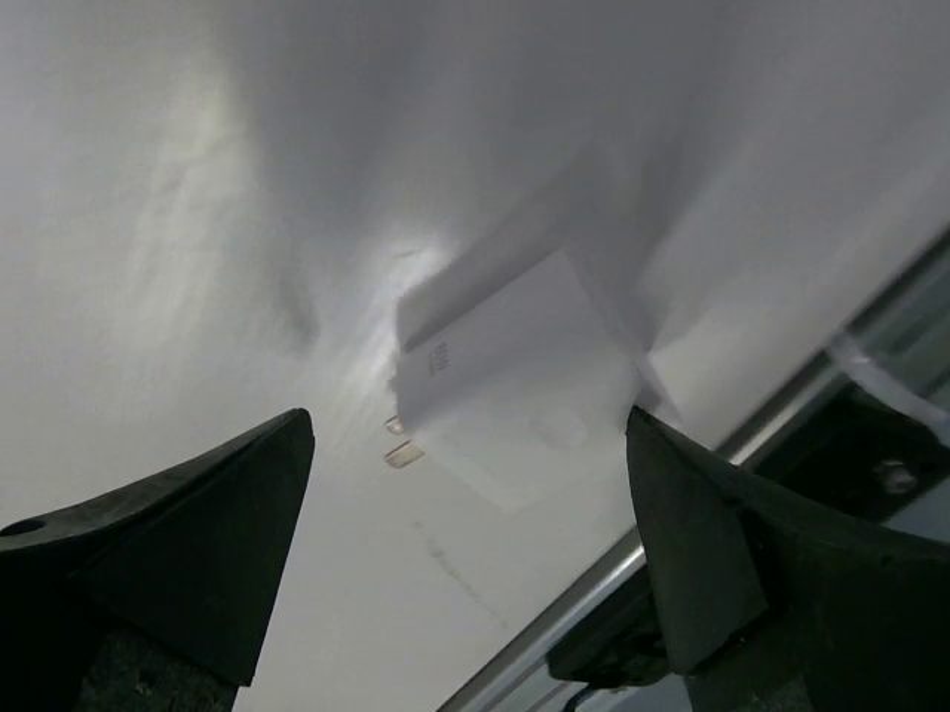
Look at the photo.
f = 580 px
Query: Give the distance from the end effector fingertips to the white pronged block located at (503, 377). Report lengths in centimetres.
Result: The white pronged block located at (503, 377) is 1.9 cm away.
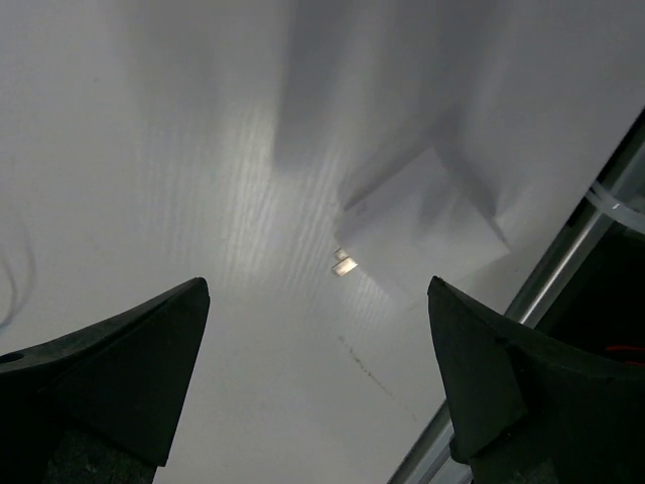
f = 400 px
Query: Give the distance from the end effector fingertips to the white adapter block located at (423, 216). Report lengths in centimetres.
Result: The white adapter block located at (423, 216) is 6.0 cm away.
